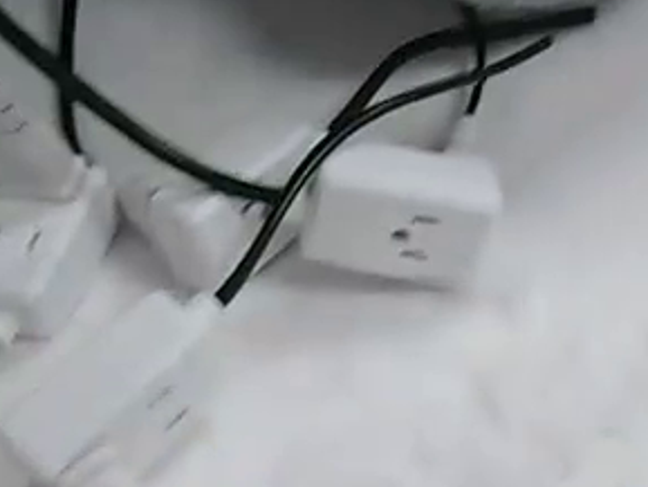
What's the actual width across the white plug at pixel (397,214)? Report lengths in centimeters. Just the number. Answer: 4.8
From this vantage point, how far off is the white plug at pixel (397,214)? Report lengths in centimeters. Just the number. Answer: 26.1
